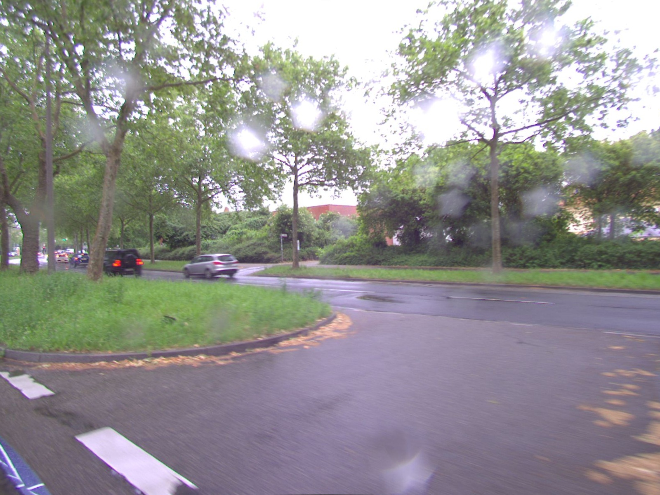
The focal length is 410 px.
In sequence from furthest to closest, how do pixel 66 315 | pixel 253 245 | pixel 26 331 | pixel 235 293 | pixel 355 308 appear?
pixel 253 245 → pixel 355 308 → pixel 235 293 → pixel 66 315 → pixel 26 331

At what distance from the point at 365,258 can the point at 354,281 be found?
9612mm

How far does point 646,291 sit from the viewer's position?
1316 cm

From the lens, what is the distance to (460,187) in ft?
75.9

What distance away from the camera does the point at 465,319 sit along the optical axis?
9.58 m

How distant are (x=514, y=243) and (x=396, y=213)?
9119mm

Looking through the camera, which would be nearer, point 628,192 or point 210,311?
point 210,311

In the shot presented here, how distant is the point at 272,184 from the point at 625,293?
881 inches

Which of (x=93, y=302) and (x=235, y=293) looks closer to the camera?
(x=93, y=302)

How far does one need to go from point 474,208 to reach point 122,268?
68.2ft

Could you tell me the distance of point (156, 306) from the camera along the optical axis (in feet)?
27.9

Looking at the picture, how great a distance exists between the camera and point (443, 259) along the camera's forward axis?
25.6m

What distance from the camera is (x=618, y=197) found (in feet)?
67.4

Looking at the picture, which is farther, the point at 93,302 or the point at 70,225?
the point at 70,225

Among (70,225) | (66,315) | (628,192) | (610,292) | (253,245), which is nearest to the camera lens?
(66,315)

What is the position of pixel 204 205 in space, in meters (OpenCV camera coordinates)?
(-11.55, -3.78, 37.92)

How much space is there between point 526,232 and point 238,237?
29.3 metres

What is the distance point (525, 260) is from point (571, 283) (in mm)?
7371

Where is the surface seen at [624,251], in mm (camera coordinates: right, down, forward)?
(13682, 169, 19158)

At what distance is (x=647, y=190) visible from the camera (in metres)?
25.2

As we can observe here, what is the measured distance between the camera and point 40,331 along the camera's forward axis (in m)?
6.59

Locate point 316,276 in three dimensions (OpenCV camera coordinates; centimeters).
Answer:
(-76, 159, 2284)

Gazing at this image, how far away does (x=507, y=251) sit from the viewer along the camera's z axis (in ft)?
76.5
